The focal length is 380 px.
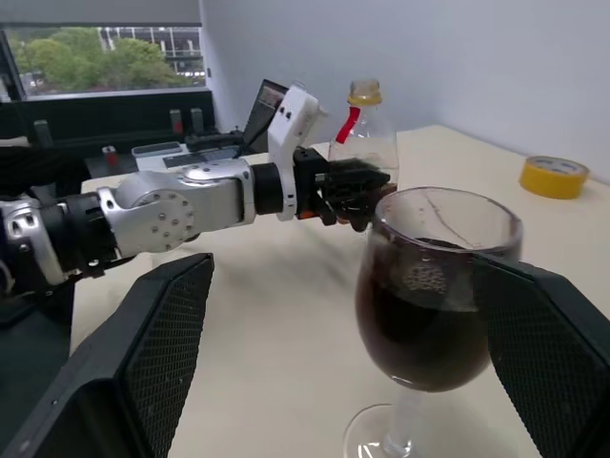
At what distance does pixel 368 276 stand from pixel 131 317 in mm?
126

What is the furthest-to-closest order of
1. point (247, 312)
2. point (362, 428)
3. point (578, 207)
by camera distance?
point (578, 207) > point (247, 312) > point (362, 428)

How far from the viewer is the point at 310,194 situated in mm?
358

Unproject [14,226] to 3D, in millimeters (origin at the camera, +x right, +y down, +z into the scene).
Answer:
(-196, -3, 257)

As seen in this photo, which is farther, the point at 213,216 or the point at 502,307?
the point at 213,216

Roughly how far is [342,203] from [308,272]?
0.258 feet

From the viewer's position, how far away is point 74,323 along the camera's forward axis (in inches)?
12.38

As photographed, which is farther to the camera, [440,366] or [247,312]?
[247,312]

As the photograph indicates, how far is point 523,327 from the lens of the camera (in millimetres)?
78

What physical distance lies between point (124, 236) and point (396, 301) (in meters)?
0.213

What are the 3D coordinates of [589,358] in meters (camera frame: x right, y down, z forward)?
(0.047, 0.021, 0.060)

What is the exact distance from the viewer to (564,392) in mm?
65

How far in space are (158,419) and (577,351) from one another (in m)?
0.074

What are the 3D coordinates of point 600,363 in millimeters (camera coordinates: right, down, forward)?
(47, 21, 58)

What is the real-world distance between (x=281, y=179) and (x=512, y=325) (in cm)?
27.3

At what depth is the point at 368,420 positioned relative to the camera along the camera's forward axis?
0.252 metres

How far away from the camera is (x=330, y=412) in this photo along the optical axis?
26.0cm

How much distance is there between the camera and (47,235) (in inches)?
10.33

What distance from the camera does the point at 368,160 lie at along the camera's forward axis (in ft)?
1.186

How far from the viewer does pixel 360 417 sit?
0.832ft

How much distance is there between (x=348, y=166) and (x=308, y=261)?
0.111 meters

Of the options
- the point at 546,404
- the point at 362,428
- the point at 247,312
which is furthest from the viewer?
the point at 247,312

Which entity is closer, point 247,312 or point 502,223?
point 502,223
